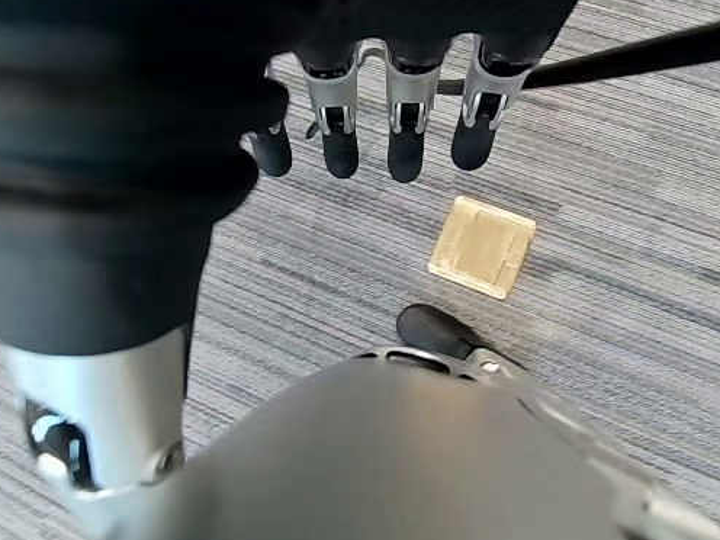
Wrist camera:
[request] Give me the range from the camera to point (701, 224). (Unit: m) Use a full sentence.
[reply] Relative to the camera, point (701, 224) sits at a depth of 0.533 metres.
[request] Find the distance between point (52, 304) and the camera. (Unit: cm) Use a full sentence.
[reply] The z-distance from the camera to point (52, 304) is 5.3 centimetres.
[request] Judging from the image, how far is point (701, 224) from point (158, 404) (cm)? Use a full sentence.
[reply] The vector from point (701, 224) to point (158, 404) has a length of 63.5 centimetres.
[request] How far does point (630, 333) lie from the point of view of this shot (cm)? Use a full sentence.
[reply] In this image, the depth of point (630, 333) is roughly 53.7 centimetres.
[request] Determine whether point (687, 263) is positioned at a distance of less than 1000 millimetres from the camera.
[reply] yes
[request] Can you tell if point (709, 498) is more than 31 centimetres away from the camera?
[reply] yes
